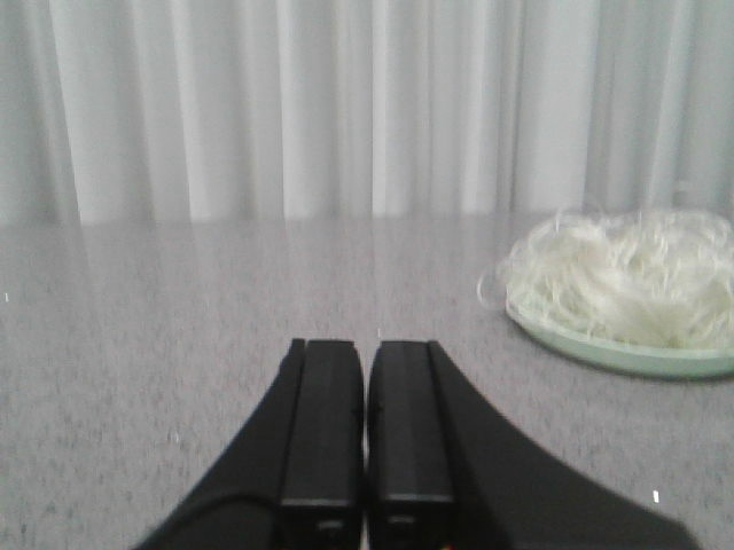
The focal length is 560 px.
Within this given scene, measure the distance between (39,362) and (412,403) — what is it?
14.85 inches

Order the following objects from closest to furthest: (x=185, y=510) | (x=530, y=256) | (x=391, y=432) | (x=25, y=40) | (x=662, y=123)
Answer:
(x=185, y=510), (x=391, y=432), (x=530, y=256), (x=25, y=40), (x=662, y=123)

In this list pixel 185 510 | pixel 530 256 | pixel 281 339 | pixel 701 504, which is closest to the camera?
pixel 185 510

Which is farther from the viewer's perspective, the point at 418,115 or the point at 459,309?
the point at 418,115

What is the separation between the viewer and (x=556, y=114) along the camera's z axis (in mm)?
783

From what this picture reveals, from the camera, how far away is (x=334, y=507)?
0.072 metres

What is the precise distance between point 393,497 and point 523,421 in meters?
0.254

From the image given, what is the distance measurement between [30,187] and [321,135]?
0.411m

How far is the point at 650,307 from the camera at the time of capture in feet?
1.181

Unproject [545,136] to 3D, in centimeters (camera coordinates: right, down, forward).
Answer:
(25.0, -15.9, 79.6)

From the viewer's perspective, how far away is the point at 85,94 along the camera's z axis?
73.8cm

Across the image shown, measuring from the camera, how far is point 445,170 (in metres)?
0.810

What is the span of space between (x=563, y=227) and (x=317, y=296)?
215mm

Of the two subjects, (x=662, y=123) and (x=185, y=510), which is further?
(x=662, y=123)

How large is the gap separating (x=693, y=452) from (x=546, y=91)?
0.599 metres

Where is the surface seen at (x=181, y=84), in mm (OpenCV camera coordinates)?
(-243, -216, 737)

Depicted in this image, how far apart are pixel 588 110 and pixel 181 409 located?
67.0 cm

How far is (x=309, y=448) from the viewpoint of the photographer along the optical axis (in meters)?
0.081

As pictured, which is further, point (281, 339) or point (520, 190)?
point (520, 190)

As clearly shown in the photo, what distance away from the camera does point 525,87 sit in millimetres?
789

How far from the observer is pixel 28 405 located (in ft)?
1.103

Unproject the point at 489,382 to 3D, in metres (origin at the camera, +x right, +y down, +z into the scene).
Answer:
(0.075, 0.082, 0.348)

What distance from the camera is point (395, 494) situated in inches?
2.96
